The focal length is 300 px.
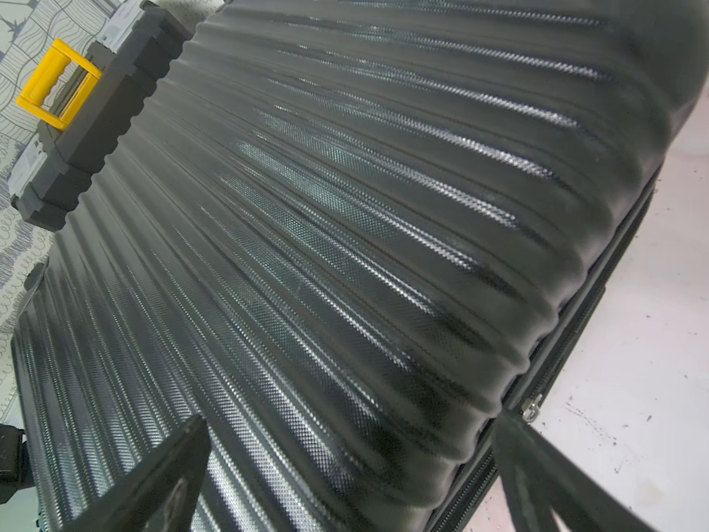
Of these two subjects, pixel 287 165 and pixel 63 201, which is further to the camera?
pixel 63 201

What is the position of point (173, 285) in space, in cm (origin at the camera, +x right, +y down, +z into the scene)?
(-10.5, 1.0, 17.0)

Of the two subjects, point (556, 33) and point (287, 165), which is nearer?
point (556, 33)

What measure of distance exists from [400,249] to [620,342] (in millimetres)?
252

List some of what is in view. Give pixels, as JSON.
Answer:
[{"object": "zippers", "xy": [467, 486]}]

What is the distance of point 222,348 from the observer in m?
0.15

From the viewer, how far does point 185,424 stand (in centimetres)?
8.7

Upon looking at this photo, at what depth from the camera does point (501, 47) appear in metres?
0.12

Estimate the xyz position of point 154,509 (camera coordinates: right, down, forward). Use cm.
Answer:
(-4.8, 5.4, 7.1)

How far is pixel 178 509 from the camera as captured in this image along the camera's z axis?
0.08m

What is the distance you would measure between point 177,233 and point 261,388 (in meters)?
0.10

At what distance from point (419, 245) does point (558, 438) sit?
243mm

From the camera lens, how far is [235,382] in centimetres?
14.0

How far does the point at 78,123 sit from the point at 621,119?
68.4cm

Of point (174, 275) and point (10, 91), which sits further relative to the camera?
point (10, 91)

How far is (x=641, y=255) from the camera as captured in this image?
0.869 ft

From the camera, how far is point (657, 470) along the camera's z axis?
0.740ft

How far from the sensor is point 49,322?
8.97 inches
